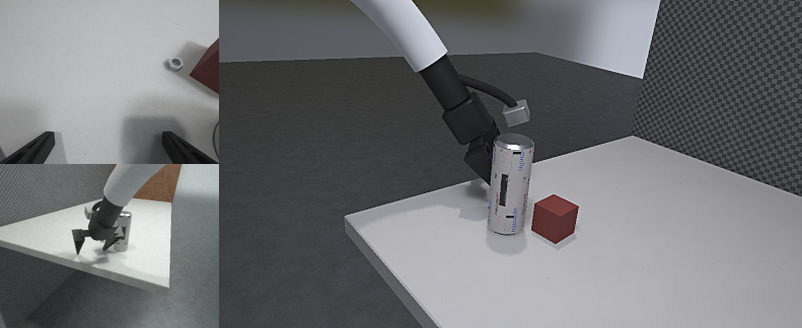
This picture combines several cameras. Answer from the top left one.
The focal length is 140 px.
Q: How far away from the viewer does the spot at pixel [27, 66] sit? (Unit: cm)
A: 14.5cm
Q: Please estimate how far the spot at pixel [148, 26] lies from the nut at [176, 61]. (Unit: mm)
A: 55mm
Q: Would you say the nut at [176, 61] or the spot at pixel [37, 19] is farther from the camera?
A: the spot at pixel [37, 19]
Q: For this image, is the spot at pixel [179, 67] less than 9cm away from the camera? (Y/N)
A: N
